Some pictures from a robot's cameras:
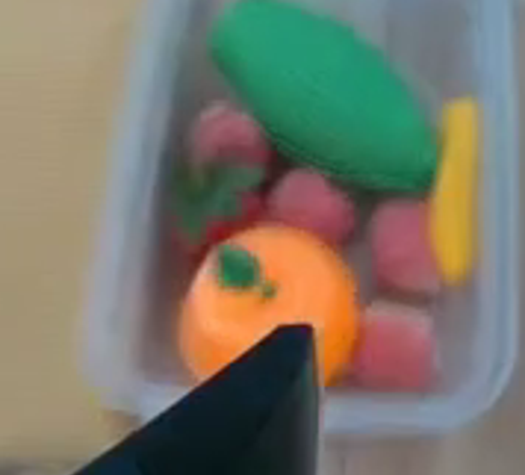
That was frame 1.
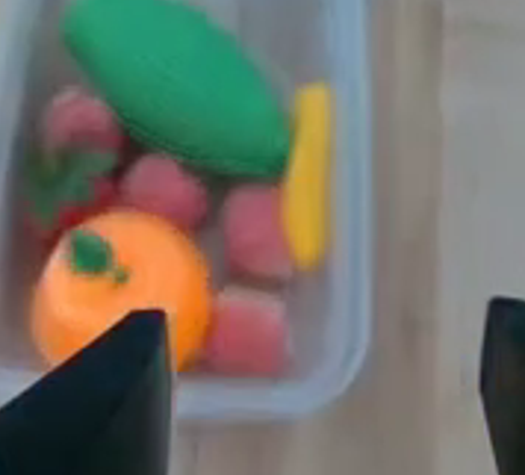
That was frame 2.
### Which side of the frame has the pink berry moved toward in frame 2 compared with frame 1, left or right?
left

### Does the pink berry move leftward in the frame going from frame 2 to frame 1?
no

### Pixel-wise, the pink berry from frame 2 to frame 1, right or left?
right

